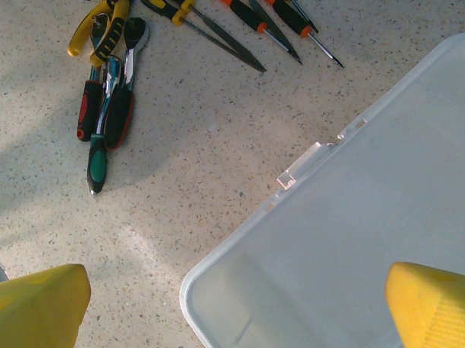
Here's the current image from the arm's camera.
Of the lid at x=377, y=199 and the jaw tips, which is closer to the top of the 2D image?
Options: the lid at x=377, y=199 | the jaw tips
the lid at x=377, y=199

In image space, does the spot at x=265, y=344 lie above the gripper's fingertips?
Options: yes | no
no

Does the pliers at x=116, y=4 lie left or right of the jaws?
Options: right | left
left

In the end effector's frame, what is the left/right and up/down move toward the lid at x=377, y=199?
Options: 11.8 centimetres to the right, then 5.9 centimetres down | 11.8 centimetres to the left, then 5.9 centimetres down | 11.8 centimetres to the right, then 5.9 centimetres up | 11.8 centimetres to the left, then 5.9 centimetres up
11.8 centimetres to the right, then 5.9 centimetres down

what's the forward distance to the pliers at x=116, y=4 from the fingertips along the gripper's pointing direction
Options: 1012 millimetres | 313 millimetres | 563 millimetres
313 millimetres

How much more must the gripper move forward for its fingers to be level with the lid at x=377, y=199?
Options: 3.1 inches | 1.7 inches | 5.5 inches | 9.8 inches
5.5 inches

